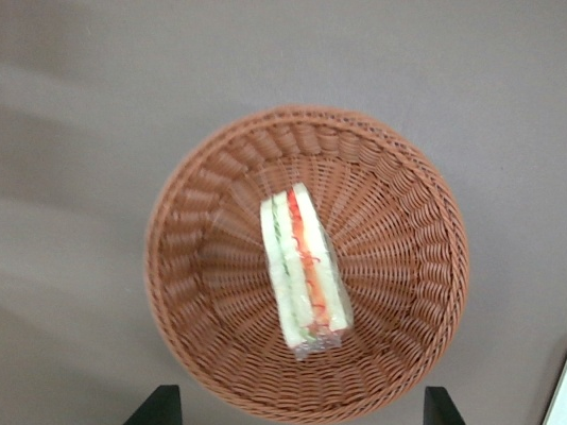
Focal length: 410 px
Query: How wide should I open the fingers to get around the basket?
Options: 288 millimeters | 168 millimeters | 98 millimeters
Result: 288 millimeters
Query: How far should the jaws open to grab the sandwich?
Options: 33 millimeters | 54 millimeters
Result: 54 millimeters
Query: Does the basket or the sandwich sit farther from the camera?
Options: the sandwich | the basket
Result: the basket
Query: Measure the straight-line distance from the sandwich @ x=299, y=274 to the basket @ x=413, y=320.
Options: 145 millimeters | 36 millimeters | 73 millimeters
Result: 145 millimeters
